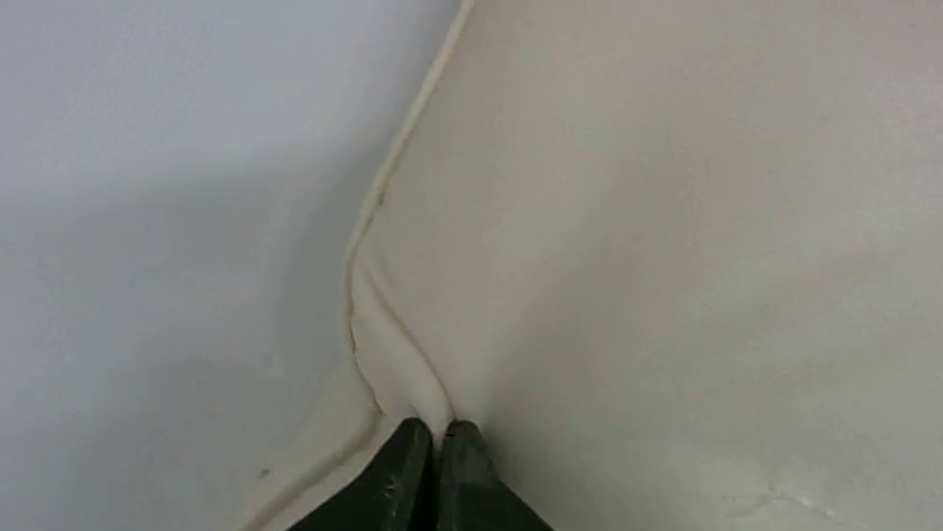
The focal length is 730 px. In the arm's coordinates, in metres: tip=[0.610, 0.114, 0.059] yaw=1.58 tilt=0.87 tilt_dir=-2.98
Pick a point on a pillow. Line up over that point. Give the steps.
Pillow: pixel (708, 234)
Spot straight below the gripper: (461, 422)
Error right in the image ~ 0.056 m
Error up in the image ~ 0.041 m
Image right, in the arm's axes = (cos(yaw), sin(yaw)) = (cos(1.58), sin(1.58)) = (-0.009, 1.000)
Image up, in the arm's axes = (-sin(yaw), cos(yaw)) = (-1.000, -0.009)
Move = error right * image right + error up * image up = 0.056 * (-0.009, 1.000) + 0.041 * (-1.000, -0.009) = (-0.042, 0.056) m
New position = tip + move = (0.610, 0.114) + (-0.042, 0.056) = (0.568, 0.170) m
Distance to move = sqrt((-0.042)**2 + 0.056**2) = 0.070 m
Lined up already (within 0.02 m)? 0.070 >= 0.02, so no
